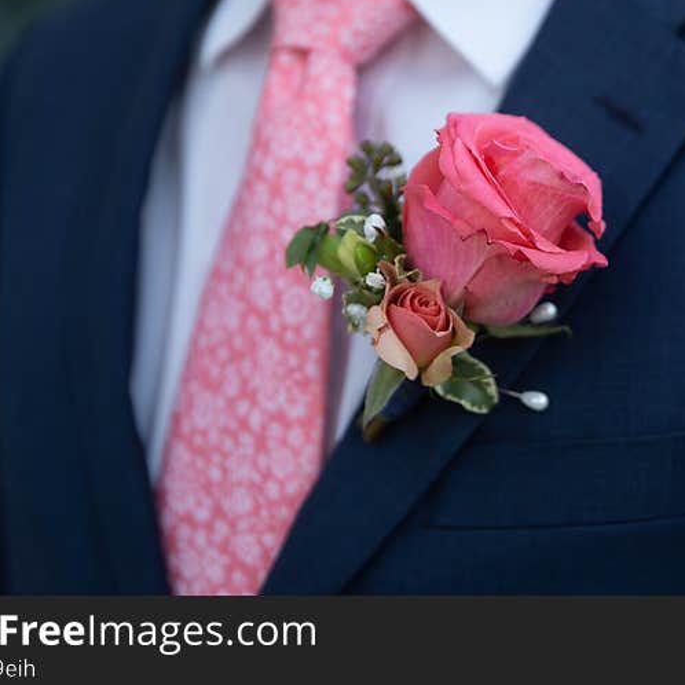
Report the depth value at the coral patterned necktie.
around 65.5 cm

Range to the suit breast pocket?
around 61.7 cm

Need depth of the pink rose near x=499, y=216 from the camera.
around 57.3 cm

